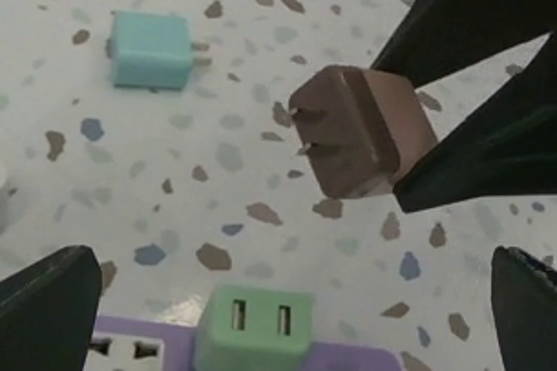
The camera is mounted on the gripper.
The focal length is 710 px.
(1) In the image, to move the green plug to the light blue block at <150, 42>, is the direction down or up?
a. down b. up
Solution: b
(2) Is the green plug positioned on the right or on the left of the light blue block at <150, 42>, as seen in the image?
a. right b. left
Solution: a
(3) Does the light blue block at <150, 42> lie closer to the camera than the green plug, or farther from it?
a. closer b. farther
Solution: b
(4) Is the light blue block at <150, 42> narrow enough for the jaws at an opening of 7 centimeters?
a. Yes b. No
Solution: a
